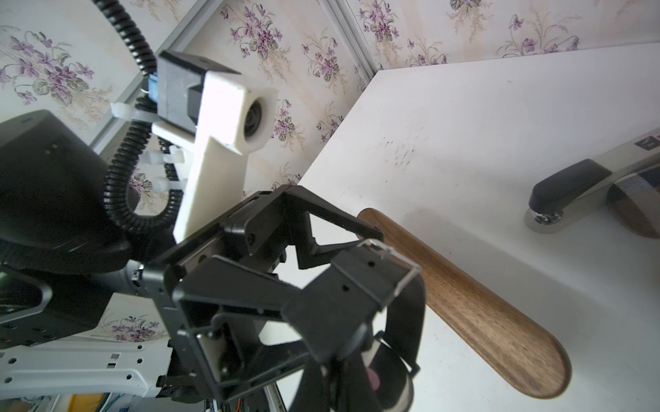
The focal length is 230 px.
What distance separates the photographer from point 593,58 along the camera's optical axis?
1.128 feet

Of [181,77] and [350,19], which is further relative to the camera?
[350,19]

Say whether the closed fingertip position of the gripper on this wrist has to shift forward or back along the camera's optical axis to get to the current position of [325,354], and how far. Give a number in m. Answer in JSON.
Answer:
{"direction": "back", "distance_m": 0.027}

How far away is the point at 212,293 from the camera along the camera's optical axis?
3.67 inches

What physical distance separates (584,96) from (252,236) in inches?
18.72

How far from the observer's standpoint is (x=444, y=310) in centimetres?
23.2

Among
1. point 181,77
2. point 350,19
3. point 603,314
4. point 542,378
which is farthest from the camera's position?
point 350,19

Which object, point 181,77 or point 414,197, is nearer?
point 181,77

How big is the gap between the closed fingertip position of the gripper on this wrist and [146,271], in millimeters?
88

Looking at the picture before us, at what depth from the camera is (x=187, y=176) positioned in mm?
130

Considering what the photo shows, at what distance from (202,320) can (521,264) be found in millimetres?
336

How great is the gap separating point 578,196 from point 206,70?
345mm

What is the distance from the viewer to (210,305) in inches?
4.02

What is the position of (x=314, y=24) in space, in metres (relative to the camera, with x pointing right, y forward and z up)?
(-0.047, 0.626, 0.455)

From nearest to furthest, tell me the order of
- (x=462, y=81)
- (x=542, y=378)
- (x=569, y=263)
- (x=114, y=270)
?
(x=114, y=270), (x=542, y=378), (x=569, y=263), (x=462, y=81)

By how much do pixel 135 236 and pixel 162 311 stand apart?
0.066m

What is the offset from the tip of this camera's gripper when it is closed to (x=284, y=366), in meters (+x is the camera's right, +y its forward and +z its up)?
(-0.023, 0.013, -0.020)

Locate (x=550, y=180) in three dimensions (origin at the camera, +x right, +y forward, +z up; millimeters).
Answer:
(237, 251, 25)

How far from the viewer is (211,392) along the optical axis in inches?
4.54

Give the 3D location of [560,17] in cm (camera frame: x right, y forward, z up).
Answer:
(37.2, 37.5, 28.5)

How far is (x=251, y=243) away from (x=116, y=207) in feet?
0.244

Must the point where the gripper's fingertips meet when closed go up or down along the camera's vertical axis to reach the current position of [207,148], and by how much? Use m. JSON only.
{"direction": "up", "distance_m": 0.075}

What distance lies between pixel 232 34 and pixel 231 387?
646mm

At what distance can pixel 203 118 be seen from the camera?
0.104 metres

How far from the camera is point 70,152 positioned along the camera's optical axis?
4.69 inches

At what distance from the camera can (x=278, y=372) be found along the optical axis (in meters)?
0.108

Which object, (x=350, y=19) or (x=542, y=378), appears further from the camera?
(x=350, y=19)
